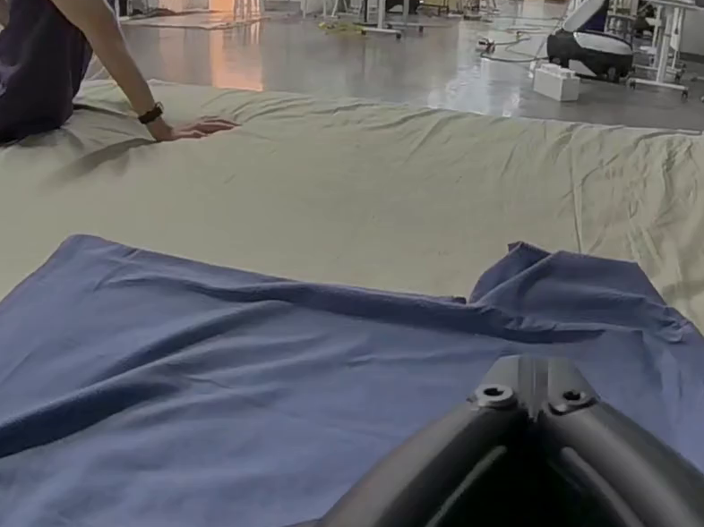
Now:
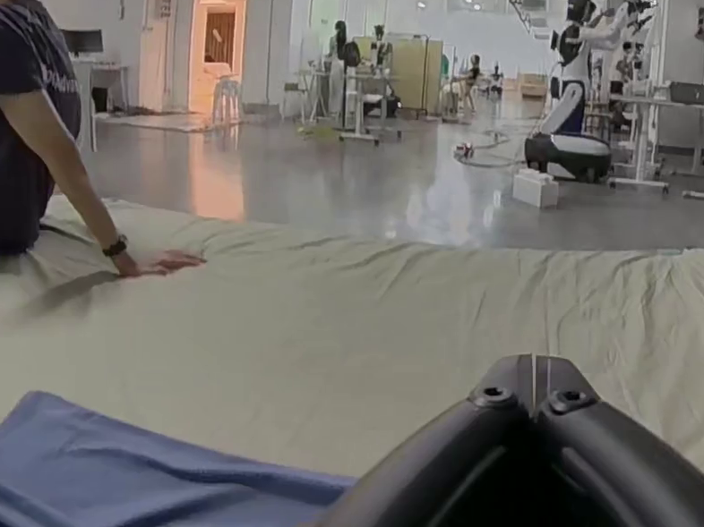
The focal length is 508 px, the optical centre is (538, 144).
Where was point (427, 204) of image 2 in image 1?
[448, 96]
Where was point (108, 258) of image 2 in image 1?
[144, 125]
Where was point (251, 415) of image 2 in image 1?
[289, 245]
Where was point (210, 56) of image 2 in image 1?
out of view
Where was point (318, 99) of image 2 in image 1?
out of view
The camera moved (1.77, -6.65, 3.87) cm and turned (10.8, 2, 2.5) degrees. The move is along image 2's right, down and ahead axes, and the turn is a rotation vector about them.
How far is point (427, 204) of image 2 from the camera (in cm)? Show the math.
Same point in image 1: (448, 96)
Lens distortion: small
With the camera's turn undone = (448, 96) rotated by (-10.8, -2, -2.5) degrees = (430, 196)
Disparity in y = 196 − 204 = -8 px, too small to triangulate
Depth by eye ≈ 323.9 cm
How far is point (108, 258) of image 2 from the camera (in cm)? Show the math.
Same point in image 1: (144, 125)
Lens distortion: too large to triangulate
Depth by eye ≈ 67.7 cm
